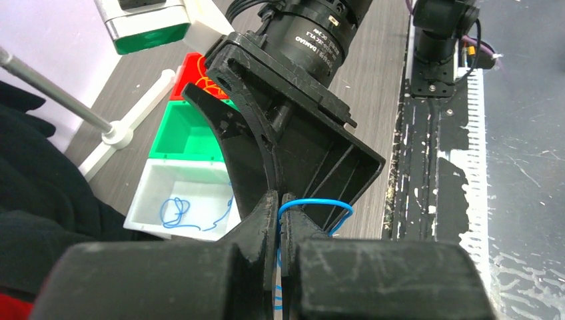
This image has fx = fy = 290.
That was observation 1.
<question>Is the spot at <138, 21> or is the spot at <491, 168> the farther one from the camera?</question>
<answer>The spot at <491, 168></answer>
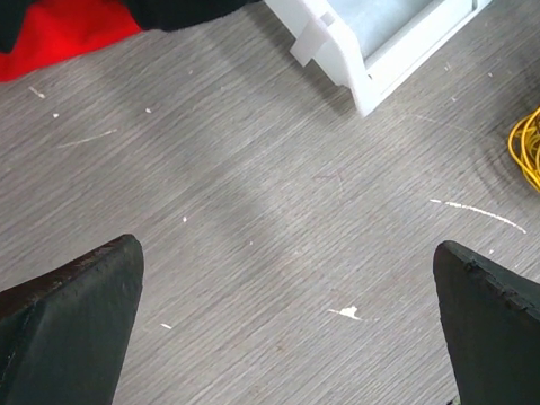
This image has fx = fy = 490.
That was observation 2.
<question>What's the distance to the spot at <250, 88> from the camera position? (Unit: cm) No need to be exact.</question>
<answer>About 32 cm</answer>
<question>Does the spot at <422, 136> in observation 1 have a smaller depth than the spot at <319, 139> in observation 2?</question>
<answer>No</answer>
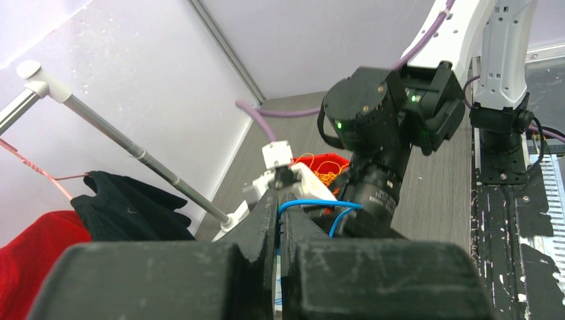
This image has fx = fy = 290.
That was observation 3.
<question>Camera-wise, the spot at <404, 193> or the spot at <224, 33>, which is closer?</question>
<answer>The spot at <404, 193></answer>
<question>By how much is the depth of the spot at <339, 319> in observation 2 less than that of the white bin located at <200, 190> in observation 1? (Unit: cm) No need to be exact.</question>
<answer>20 cm</answer>
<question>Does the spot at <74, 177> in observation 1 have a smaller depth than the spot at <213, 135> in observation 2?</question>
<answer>No</answer>
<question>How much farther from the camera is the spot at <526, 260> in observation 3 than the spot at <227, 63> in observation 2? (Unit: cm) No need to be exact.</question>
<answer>15 cm</answer>
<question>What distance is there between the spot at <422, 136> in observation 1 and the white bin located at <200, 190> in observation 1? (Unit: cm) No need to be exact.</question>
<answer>About 40 cm</answer>
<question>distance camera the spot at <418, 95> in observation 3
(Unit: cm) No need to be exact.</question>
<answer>About 29 cm</answer>
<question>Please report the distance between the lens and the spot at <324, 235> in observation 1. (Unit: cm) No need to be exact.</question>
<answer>About 9 cm</answer>
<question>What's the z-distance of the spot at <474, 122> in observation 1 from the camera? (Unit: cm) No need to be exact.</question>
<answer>About 47 cm</answer>
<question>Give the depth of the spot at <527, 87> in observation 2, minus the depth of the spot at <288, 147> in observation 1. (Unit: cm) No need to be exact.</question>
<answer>20 cm</answer>
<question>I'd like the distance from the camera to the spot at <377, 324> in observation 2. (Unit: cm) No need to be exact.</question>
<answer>About 34 cm</answer>
